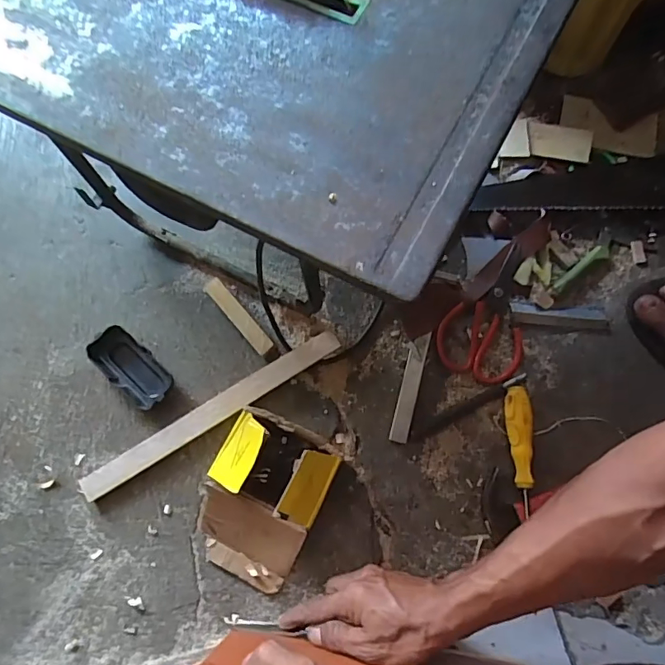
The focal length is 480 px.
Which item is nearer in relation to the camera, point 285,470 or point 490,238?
point 285,470

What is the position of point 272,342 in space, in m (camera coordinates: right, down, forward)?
(-0.070, 0.012, 0.560)

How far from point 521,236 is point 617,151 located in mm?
186

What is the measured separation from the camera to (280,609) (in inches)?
19.89

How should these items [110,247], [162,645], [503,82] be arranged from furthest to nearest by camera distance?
[110,247] → [162,645] → [503,82]

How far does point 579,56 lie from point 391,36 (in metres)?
0.369

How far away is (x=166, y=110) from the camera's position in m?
0.383

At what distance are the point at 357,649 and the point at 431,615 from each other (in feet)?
0.228

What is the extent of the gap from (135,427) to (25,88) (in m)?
0.351

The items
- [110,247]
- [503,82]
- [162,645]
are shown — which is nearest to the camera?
[503,82]

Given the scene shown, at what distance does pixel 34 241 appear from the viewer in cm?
63.0

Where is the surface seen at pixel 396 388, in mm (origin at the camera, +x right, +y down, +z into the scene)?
(74, 64, 554)

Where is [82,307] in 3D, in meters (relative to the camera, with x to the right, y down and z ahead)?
(-0.309, -0.031, 0.593)

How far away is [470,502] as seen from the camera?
0.523m

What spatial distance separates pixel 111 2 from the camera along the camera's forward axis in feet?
1.361

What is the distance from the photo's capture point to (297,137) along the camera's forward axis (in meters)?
0.370

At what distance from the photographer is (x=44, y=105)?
0.389m

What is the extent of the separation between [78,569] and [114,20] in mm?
542

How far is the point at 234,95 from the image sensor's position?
38.5 centimetres

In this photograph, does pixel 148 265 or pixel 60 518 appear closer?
pixel 60 518

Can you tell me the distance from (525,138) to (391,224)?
379 millimetres

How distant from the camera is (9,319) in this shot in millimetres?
594

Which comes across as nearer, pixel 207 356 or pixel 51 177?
pixel 207 356
